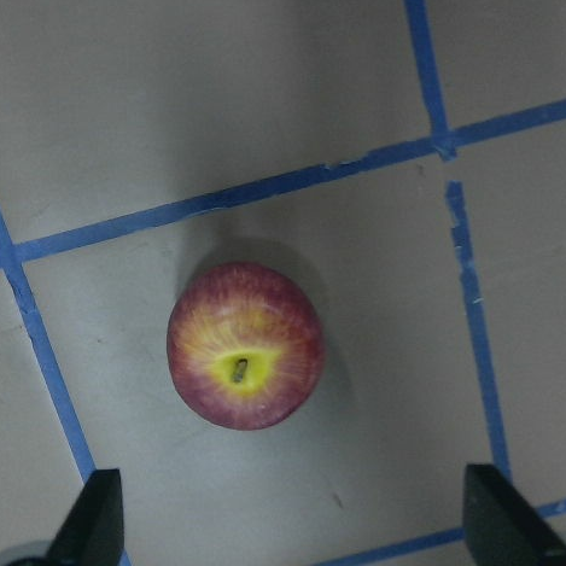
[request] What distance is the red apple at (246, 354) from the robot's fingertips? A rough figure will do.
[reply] Approximately 9 cm
